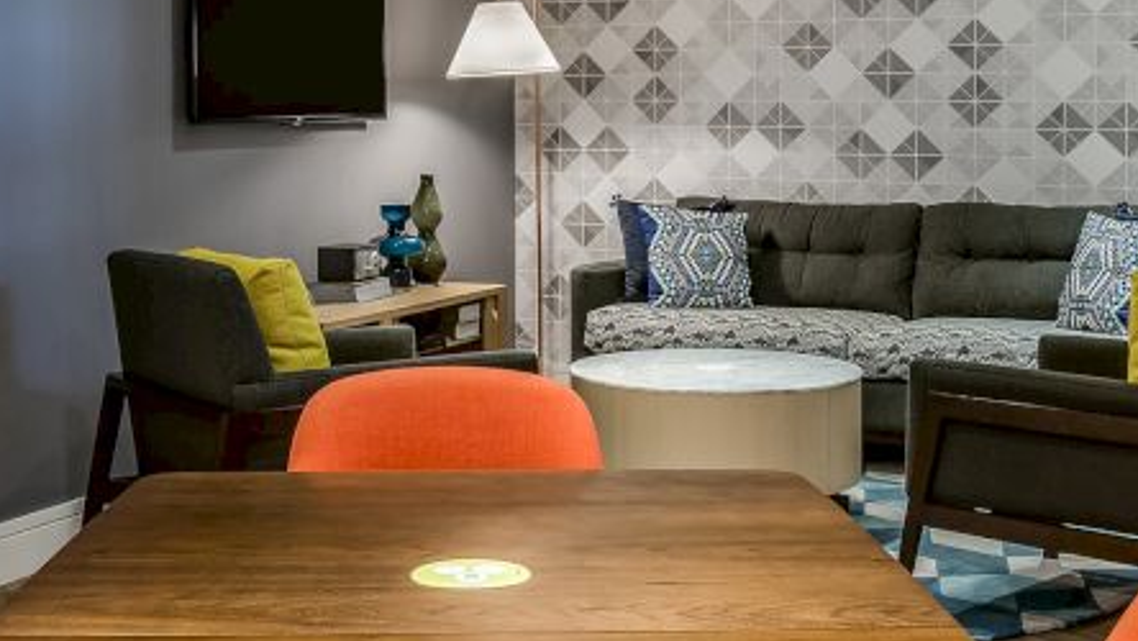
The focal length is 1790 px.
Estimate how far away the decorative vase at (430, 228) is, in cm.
590.6
